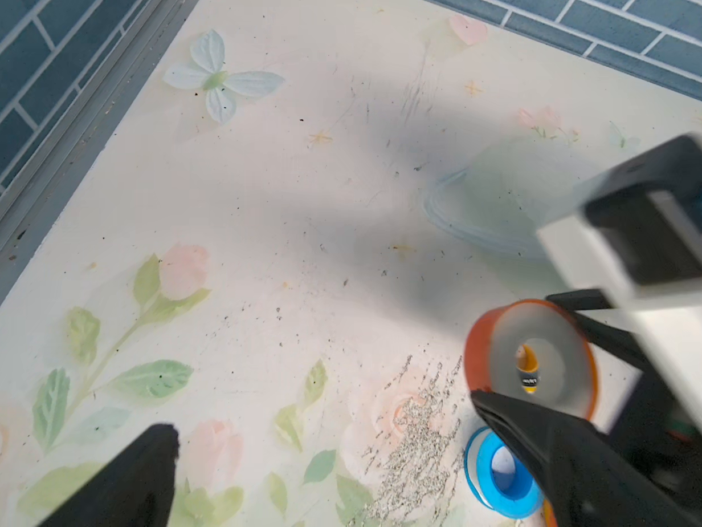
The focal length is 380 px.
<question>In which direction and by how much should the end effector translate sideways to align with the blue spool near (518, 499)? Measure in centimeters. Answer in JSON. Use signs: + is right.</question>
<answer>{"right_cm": 12}</answer>
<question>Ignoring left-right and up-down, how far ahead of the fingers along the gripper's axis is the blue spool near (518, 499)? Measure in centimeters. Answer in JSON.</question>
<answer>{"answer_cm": 10}</answer>
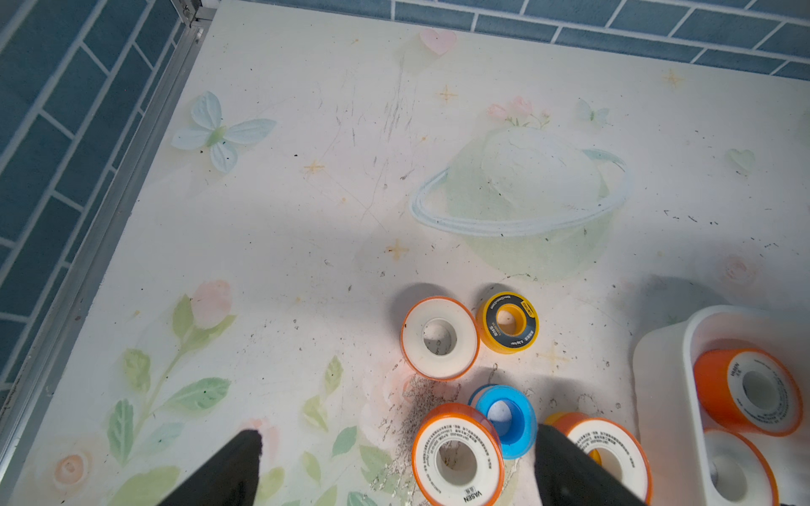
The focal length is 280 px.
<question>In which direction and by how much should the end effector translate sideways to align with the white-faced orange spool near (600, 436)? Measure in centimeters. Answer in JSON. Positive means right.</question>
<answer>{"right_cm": 16}</answer>
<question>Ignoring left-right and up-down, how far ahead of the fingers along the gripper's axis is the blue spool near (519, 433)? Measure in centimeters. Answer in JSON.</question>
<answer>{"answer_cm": 10}</answer>
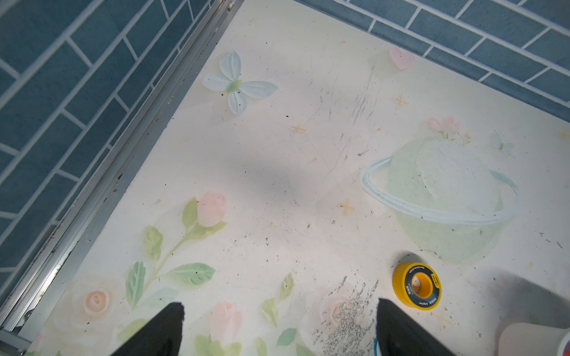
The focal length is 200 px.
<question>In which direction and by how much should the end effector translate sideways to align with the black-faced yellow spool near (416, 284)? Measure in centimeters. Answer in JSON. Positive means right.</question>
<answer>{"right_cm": 19}</answer>
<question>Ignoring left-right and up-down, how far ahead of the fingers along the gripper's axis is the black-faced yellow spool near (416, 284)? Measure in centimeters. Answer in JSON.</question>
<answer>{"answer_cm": 12}</answer>
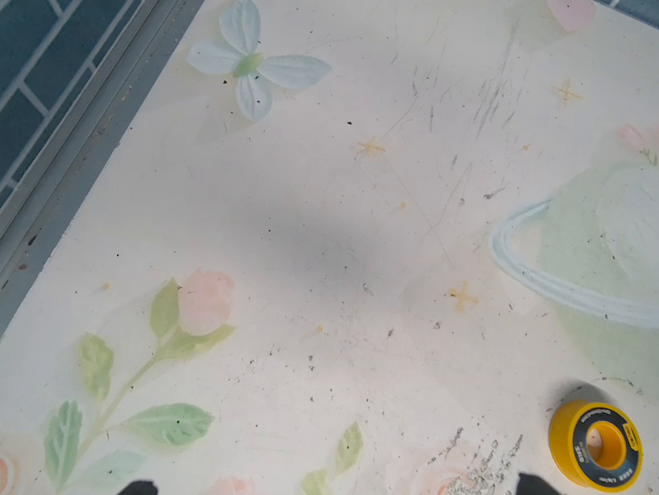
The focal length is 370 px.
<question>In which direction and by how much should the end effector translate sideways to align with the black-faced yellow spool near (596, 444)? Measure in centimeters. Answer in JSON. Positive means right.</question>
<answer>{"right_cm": 19}</answer>
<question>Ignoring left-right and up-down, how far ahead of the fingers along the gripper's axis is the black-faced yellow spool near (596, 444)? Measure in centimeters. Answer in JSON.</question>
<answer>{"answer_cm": 12}</answer>
